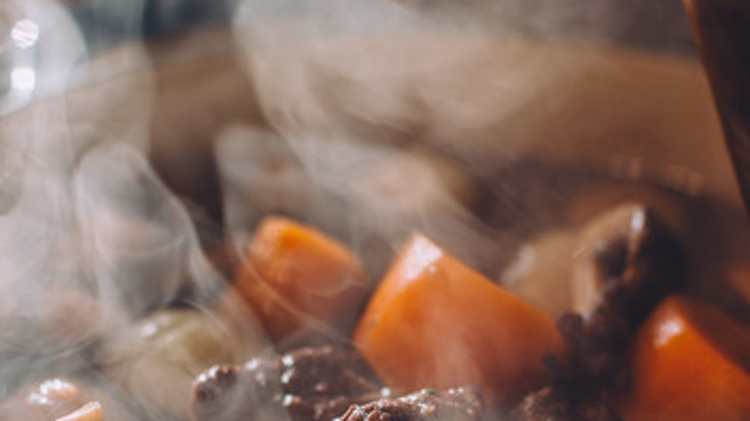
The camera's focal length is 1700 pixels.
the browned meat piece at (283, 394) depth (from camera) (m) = 0.39
